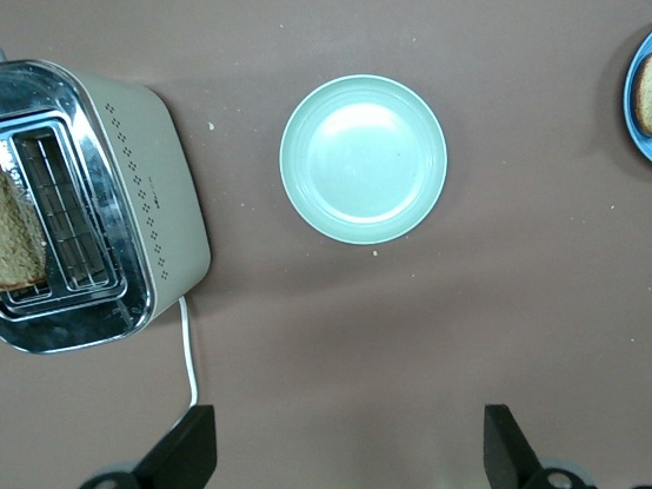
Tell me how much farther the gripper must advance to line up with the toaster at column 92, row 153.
Roughly 0.225 m.

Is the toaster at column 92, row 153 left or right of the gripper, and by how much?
Left: 0.231 m.

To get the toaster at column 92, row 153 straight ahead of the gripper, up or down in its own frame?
Up.

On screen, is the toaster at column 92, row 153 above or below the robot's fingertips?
Above.

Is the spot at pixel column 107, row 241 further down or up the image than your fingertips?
Up.

